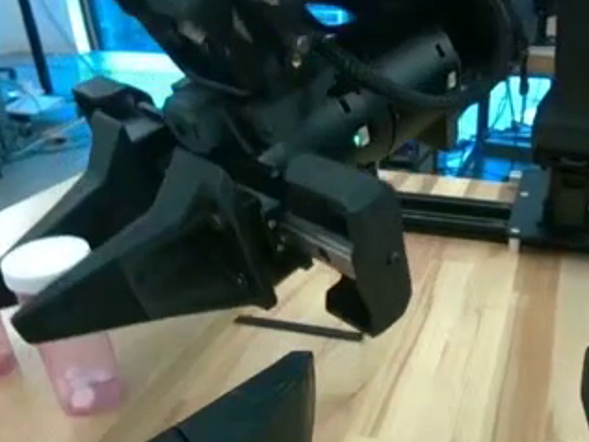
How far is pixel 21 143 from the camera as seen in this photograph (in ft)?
11.950

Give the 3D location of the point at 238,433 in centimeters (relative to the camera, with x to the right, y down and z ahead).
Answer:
(-0.7, 2.5, 7.2)

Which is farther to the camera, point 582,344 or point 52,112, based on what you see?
point 52,112

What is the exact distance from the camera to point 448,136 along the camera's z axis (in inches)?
11.72

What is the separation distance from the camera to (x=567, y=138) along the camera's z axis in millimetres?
563

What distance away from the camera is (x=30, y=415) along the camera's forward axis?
0.758 ft

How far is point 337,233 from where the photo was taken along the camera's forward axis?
7.18 inches

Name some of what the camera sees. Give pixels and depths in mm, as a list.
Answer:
- held bottle (82,374): 230 mm

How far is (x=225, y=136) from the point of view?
8.99 inches

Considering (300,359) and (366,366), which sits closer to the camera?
(300,359)

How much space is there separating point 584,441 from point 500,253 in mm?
278

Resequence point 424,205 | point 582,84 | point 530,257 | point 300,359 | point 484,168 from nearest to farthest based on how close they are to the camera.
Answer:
point 300,359 < point 582,84 < point 530,257 < point 424,205 < point 484,168

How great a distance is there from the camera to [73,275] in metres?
0.194

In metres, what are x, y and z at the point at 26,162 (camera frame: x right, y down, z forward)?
(-1.376, -0.294, 3.438)

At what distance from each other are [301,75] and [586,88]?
1.341 feet

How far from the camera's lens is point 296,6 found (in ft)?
0.677

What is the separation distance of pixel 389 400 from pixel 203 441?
38.4 centimetres
